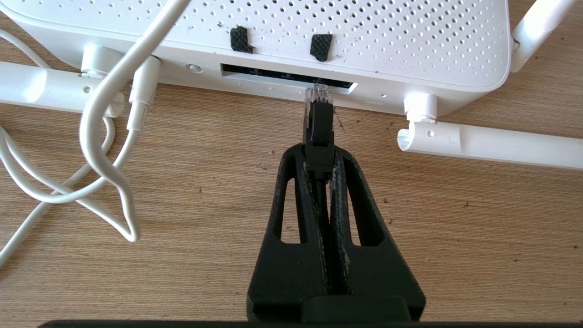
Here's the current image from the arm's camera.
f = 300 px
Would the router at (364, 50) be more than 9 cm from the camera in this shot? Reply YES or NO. YES
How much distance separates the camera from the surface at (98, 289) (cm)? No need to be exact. 13 cm
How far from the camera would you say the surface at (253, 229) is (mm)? 139 mm
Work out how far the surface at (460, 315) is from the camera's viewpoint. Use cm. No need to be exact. 15 cm
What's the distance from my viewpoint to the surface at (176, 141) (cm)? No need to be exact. 14 cm
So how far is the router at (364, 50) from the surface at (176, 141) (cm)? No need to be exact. 9 cm
